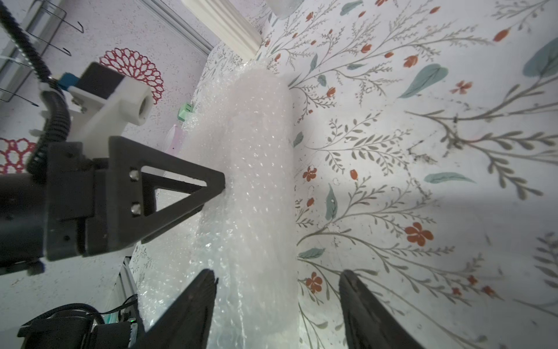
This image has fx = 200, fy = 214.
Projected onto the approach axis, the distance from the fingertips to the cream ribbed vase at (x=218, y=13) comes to 0.37 m.
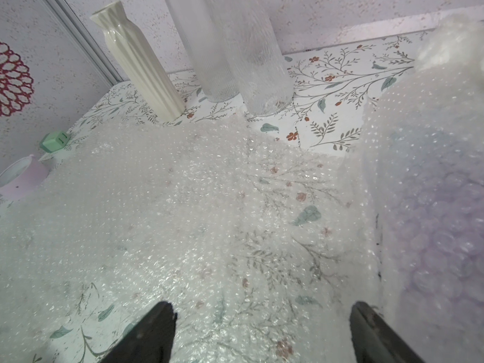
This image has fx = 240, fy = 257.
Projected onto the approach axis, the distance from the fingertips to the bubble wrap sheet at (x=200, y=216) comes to 0.19 m.
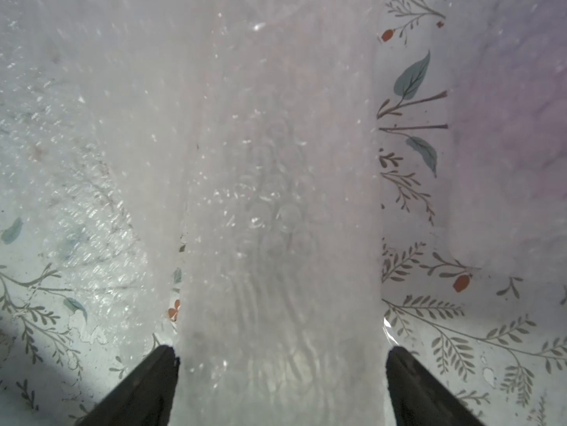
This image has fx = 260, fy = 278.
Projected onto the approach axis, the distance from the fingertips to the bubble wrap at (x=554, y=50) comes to 0.12 m.
